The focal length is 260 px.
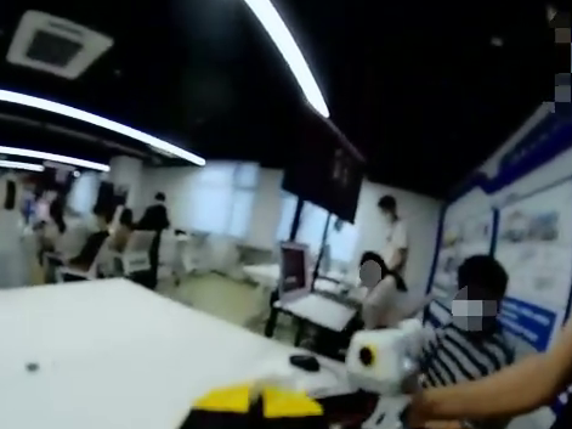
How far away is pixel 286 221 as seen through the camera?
462.9cm

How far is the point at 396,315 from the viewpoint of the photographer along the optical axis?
60.32 inches

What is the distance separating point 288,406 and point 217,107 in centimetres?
403.6

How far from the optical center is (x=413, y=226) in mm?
4011

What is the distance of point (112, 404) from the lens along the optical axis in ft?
0.936

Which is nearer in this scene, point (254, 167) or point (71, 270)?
point (71, 270)

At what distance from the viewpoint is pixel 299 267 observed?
1060mm

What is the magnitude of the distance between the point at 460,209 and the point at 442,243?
0.737 metres

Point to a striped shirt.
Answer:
[473, 344]

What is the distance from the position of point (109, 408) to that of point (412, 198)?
4.681 meters

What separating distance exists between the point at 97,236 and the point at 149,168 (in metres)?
4.482

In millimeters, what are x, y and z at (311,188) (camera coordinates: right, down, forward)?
(90, -91, 899)

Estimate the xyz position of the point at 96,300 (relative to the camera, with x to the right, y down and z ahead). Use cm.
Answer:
(-70.3, 28.9, 71.4)

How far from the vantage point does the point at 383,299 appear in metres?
1.581

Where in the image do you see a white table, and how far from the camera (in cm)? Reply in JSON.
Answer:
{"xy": [77, 374], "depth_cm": 31.4}

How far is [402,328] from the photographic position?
221mm

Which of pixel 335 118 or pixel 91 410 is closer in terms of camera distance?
pixel 91 410

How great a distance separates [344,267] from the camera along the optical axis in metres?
4.202

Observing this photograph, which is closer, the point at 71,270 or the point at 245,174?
the point at 71,270
